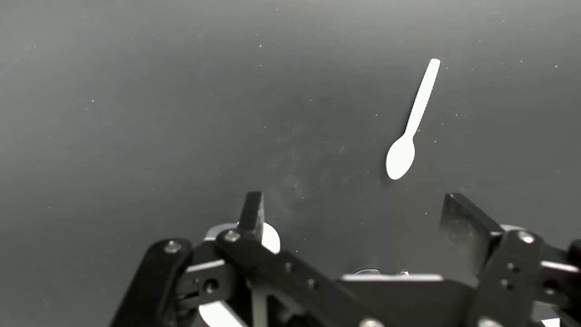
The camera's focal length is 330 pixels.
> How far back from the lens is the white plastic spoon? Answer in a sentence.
It's roughly 41.9 cm from the lens.
